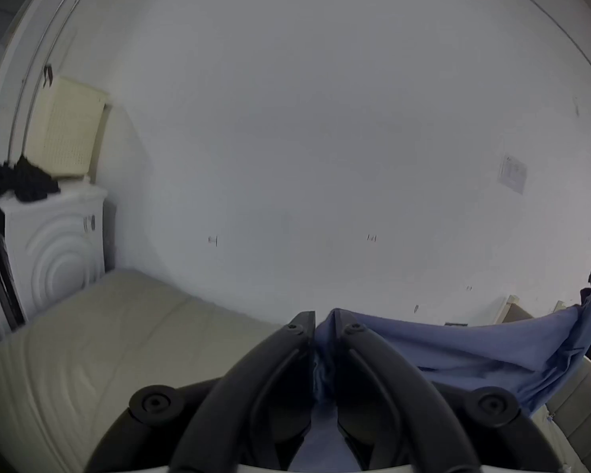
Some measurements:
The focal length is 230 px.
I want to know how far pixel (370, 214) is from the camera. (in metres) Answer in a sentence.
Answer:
Measured from the camera, pixel (370, 214) is 0.852 m away.
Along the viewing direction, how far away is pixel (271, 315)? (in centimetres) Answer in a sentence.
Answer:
In this image, the depth of pixel (271, 315) is roughly 99.7 cm.
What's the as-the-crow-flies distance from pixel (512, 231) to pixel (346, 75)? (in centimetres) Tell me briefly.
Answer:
Straight-line distance, pixel (512, 231) to pixel (346, 75): 112.8 cm.
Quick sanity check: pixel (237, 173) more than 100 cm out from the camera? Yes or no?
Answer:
No.
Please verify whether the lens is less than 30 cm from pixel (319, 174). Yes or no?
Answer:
No.
